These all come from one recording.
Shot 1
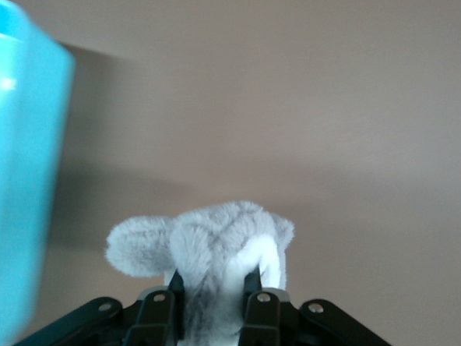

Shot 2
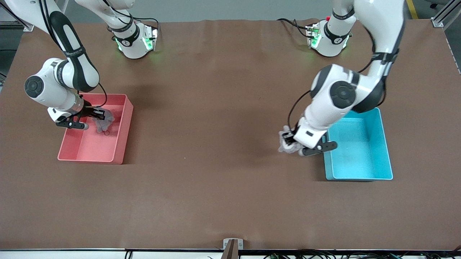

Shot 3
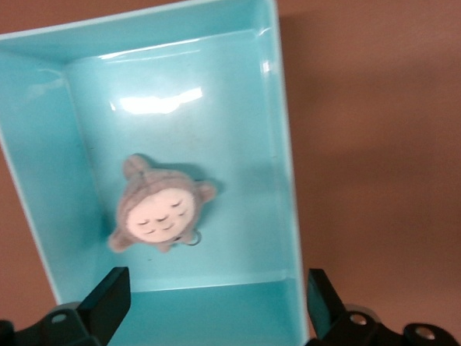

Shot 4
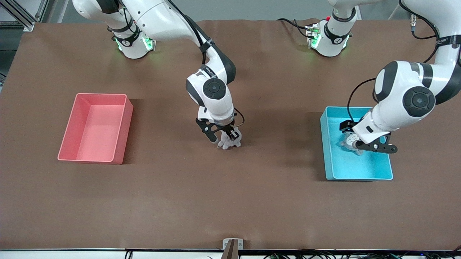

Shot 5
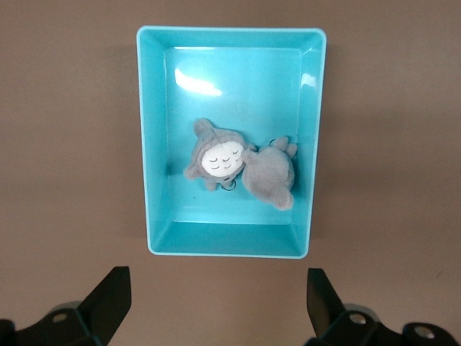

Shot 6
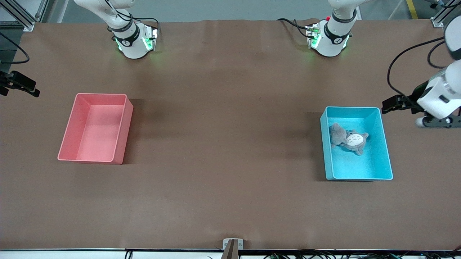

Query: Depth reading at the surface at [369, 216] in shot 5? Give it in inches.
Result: 21.2 inches.
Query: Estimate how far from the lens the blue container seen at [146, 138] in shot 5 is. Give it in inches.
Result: 16.8 inches.
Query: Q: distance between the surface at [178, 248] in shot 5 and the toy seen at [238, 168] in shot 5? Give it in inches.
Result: 6.1 inches.
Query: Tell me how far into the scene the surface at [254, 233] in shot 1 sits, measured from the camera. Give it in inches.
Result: 5.5 inches.
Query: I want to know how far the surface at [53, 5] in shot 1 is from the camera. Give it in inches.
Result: 11.7 inches.
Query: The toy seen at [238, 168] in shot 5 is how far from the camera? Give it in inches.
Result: 18.6 inches.
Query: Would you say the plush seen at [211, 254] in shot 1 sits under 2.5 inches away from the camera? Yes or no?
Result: No.
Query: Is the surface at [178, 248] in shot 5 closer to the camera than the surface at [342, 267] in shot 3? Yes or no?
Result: No.
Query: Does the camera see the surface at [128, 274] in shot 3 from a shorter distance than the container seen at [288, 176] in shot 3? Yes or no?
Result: Yes.
